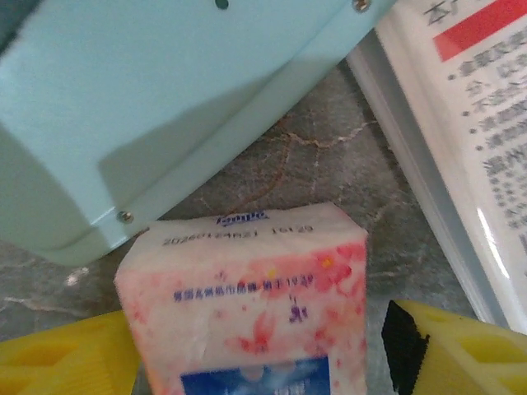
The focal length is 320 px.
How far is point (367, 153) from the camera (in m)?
0.087
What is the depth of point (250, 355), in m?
0.068
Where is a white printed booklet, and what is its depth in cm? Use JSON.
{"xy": [469, 123], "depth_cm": 8.0}
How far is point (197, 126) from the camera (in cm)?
6.7
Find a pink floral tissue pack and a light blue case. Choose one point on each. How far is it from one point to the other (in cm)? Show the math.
Pink floral tissue pack: at (247, 296), depth ≈ 6.4 cm
Light blue case: at (165, 99), depth ≈ 6.1 cm
Gap in the image plane ≈ 4.1 cm
Depth gap = 6.4 - 6.1 = 0.3 cm
Distance = sqrt(gap in the image plane^2 + depth gap^2) = sqrt(4.1^2 + 0.3^2) = 4.1 cm
